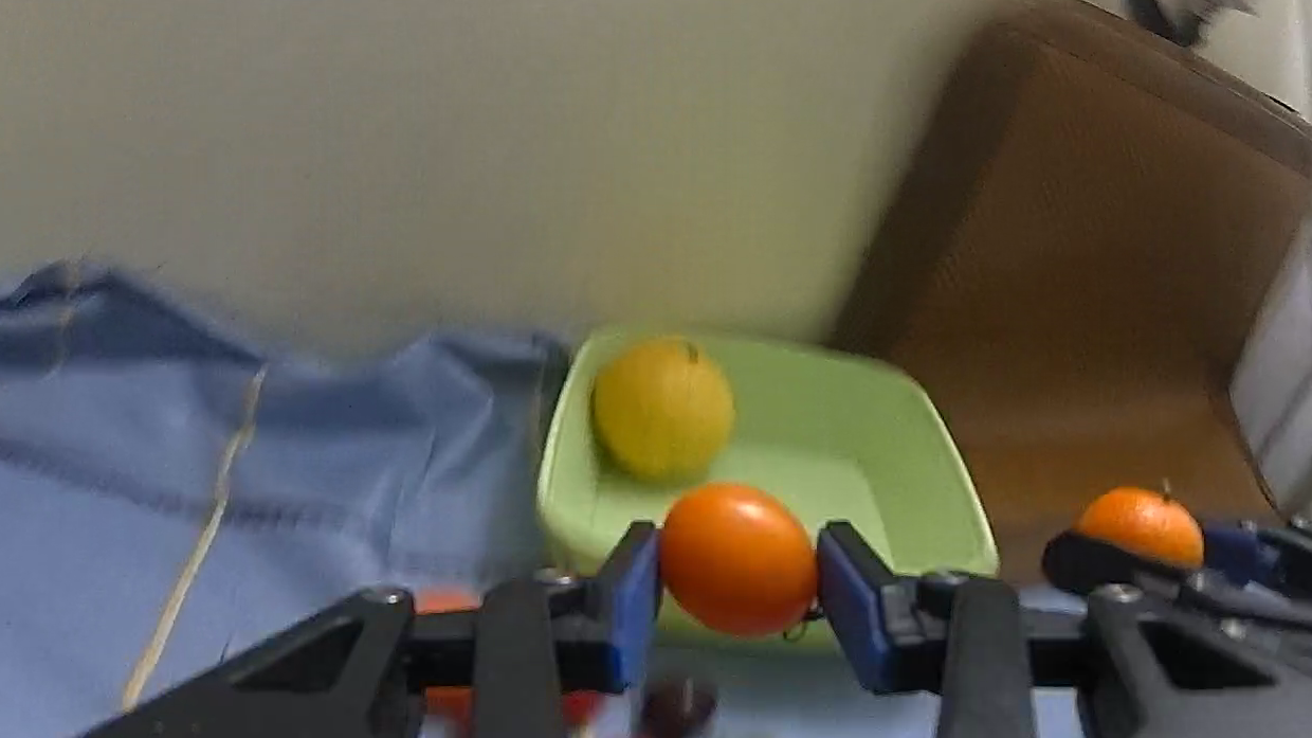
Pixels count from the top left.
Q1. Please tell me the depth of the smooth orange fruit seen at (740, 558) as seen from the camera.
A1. 14.0 centimeters

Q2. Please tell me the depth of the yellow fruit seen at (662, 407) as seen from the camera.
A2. 33.7 centimeters

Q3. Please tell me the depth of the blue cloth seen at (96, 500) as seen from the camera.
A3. 23.6 centimeters

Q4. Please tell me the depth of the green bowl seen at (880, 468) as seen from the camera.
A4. 39.5 centimeters

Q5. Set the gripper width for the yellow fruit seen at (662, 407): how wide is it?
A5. 6.4 centimeters

